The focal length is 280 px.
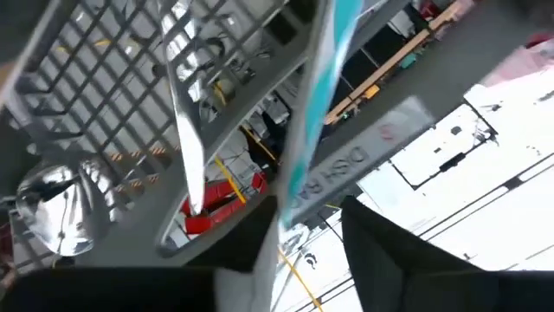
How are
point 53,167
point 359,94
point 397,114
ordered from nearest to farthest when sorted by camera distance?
point 397,114
point 53,167
point 359,94

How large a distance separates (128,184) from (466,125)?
3.304 metres

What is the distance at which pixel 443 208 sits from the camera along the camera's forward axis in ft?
9.573

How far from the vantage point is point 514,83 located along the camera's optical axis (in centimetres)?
300.5

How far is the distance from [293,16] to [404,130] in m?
0.060

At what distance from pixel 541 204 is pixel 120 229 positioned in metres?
3.765

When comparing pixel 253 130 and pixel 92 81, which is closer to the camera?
pixel 92 81

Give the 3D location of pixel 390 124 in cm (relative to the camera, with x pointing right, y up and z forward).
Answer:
(4.1, 1.2, 10.1)

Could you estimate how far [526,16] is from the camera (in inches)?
3.49

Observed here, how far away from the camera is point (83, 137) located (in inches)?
5.23

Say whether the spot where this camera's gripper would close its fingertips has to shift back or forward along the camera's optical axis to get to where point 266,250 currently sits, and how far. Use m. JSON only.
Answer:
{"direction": "back", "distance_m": 0.042}

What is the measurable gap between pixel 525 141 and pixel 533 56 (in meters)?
0.937

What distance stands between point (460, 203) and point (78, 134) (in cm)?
342.3

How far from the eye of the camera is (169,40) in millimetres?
114

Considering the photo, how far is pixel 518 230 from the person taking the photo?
9.207 ft

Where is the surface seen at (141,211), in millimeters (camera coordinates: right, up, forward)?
(-67, -26, 135)

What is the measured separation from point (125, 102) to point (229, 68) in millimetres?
52

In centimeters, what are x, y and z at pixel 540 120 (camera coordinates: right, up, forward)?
(266.2, 38.0, 281.3)

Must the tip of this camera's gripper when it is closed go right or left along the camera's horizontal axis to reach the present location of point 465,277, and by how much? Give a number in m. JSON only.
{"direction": "right", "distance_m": 0.017}

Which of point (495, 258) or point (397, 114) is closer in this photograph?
point (397, 114)

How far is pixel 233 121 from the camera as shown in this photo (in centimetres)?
11.8

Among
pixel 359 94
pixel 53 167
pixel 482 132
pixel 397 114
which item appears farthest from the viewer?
pixel 482 132

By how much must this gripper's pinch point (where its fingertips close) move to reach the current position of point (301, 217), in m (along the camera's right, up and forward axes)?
(-0.001, -0.005, 0.003)

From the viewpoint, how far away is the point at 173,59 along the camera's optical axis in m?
0.116

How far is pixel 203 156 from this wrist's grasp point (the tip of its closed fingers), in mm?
50

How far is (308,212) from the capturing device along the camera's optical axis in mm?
112
